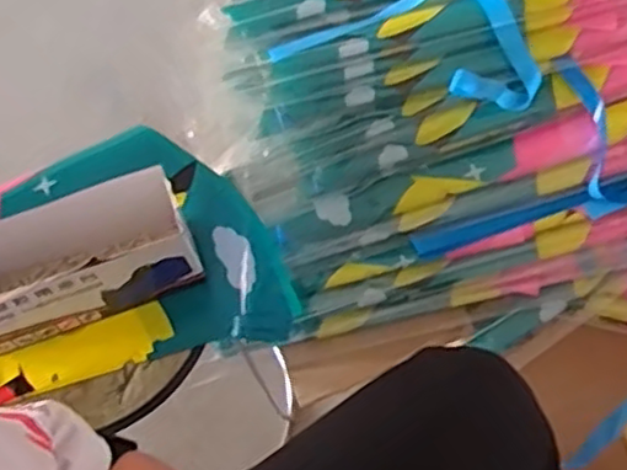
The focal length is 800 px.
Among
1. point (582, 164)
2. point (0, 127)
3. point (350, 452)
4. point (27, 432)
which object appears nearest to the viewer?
point (27, 432)

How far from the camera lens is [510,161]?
35.20 inches

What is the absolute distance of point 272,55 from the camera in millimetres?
907

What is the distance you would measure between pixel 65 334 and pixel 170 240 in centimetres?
16.0

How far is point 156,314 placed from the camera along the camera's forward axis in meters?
0.774

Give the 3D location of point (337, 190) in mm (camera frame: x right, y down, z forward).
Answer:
(28, -51, 911)

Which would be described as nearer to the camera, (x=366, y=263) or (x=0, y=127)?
(x=366, y=263)

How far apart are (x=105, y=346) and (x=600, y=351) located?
1.719 feet

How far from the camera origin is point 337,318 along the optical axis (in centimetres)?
92.2

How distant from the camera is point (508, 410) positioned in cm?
63.0

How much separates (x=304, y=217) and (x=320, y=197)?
30 mm

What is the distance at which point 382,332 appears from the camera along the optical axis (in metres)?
0.928

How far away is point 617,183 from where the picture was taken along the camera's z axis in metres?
0.882

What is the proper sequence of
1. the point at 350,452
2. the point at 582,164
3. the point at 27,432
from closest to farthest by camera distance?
the point at 27,432
the point at 350,452
the point at 582,164

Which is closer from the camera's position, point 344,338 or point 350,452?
point 350,452

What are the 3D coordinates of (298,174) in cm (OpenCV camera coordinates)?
(-1.8, -7.1, 93.2)

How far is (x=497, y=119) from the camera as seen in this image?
89.6 cm

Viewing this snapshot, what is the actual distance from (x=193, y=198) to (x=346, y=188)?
177 mm

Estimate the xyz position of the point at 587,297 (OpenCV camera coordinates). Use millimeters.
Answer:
(310, 70, 890)

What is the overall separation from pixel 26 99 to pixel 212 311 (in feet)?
3.661

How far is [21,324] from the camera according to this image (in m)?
0.724

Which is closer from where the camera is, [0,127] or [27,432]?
[27,432]

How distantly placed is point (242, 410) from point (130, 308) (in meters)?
0.435
